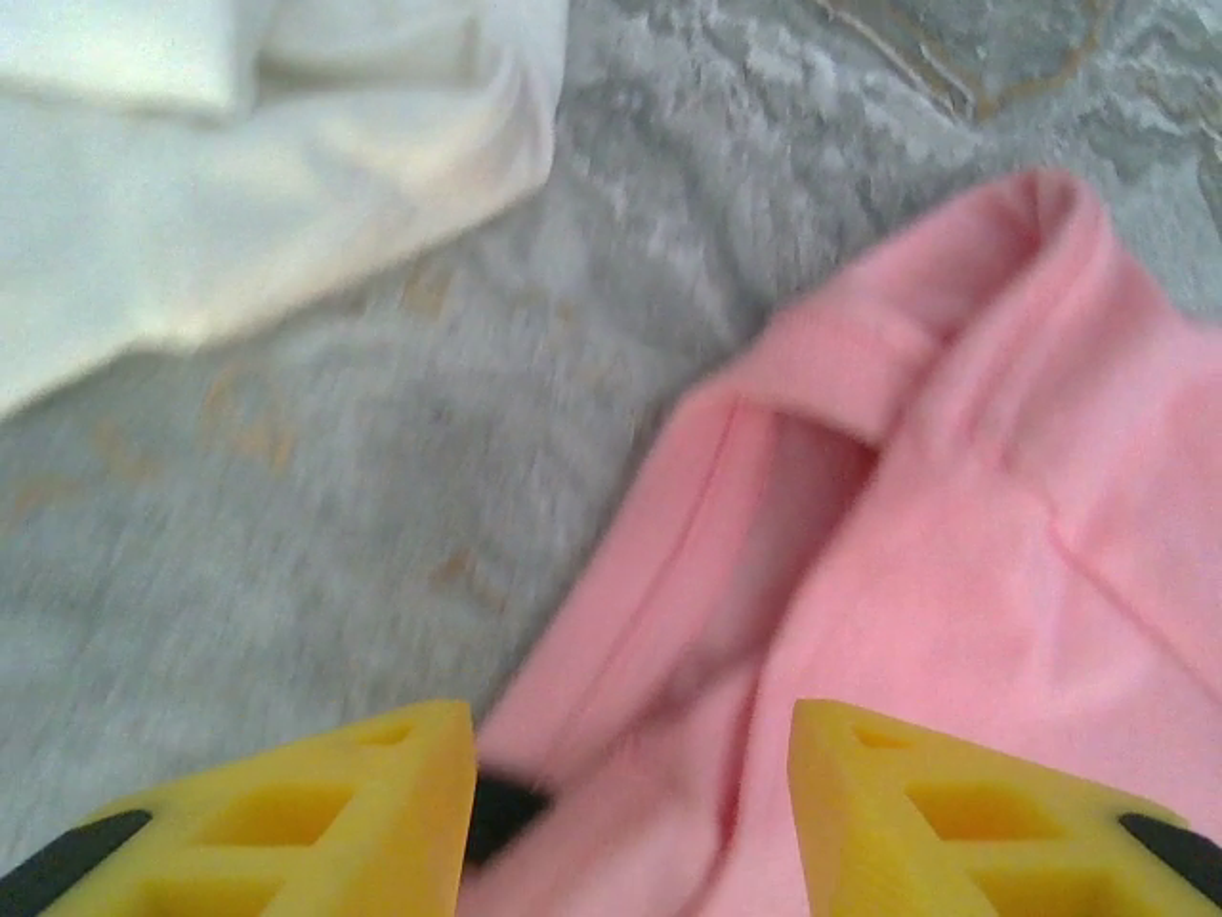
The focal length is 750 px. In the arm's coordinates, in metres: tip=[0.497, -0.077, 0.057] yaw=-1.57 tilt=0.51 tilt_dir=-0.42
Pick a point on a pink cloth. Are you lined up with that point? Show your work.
Pink cloth: at (936, 514)
Where the gripper would land: (585, 669)
Gap right in the picture ≈ 0.066 m
Gap up in the picture ≈ 0.026 m
Picture right, in the arm's axes = (cos(yaw), sin(yaw)) = (cos(-1.57), sin(-1.57)) = (0.001, -1.000)
Picture up, in the arm's axes = (-sin(yaw), cos(yaw)) = (1.000, 0.001)
Move = gap right * picture right + gap up * picture up = 0.066 * (0.001, -1.000) + 0.026 * (1.000, 0.001) = (0.026, -0.066) m
Target = tip + move = (0.497, -0.077) + (0.026, -0.066) = (0.523, -0.143) m
Length of the move = sqrt(0.026^2 + (-0.066)^2) = 0.071 m
Lined up (within 0.02 m)? 0.071 >= 0.02, so no
